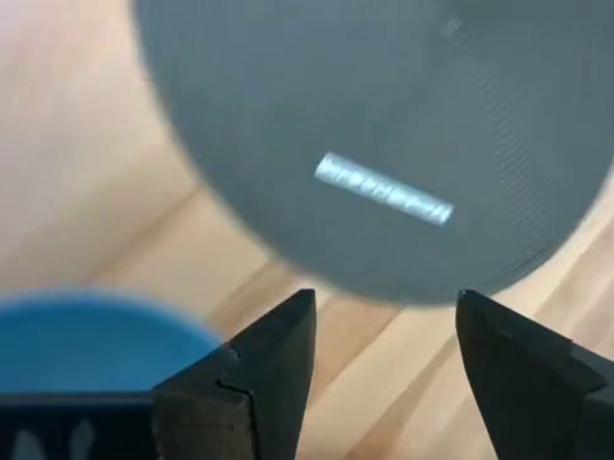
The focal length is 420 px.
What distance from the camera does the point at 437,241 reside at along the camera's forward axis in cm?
26.6

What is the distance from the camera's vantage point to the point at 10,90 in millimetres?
198

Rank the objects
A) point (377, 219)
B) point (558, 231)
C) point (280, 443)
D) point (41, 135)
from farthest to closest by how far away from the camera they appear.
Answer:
1. point (558, 231)
2. point (377, 219)
3. point (41, 135)
4. point (280, 443)

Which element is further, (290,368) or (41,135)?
(41,135)

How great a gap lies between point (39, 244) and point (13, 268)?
1.5 centimetres

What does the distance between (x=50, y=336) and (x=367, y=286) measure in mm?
168

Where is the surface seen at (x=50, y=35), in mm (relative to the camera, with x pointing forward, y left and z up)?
(204, 117, 90)

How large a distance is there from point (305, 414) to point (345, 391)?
0.028m

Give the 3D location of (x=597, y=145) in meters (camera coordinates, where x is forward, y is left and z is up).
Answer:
(0.305, -0.230, 0.067)

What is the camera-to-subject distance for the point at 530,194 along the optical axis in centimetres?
28.5

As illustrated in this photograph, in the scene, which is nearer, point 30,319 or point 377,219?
point 30,319

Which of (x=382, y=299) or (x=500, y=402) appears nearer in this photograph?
(x=500, y=402)

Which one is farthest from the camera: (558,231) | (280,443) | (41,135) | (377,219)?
(558,231)

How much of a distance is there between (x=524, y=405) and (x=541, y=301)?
0.897 ft

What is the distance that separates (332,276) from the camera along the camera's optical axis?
0.248m

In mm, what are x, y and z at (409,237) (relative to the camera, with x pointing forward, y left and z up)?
(259, -65, -5)

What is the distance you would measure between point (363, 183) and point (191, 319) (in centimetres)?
12.4

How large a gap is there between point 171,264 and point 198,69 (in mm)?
101

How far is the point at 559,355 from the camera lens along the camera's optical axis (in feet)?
0.213

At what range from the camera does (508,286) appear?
0.288 meters

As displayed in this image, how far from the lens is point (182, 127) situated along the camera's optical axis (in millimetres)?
220

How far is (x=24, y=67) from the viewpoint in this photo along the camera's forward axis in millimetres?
200

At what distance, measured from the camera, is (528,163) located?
0.928ft
